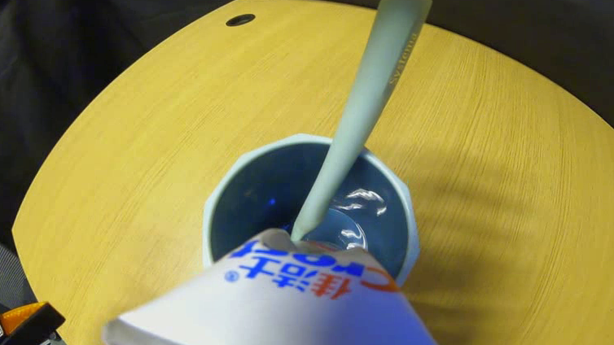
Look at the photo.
Query: Which one's further back, point [449, 275] or the cup seen at [256, 199]?
Result: Point [449, 275]
Query: At what distance from the camera does point [343, 69] appear?
Result: 289 mm
Query: Say the depth of the toothbrush seen at [365, 100].
Result: 71 mm
Query: Please report the distance between the lens and point [409, 239].
Result: 77 mm
Query: At what distance from the camera does point [218, 8] appear?
Result: 461 mm
Query: which is deeper point [245, 51] or point [239, 20]
Result: Point [239, 20]
Query: Is the gap between the camera and point [326, 64] smaller than 600 mm? True or false?
Result: True
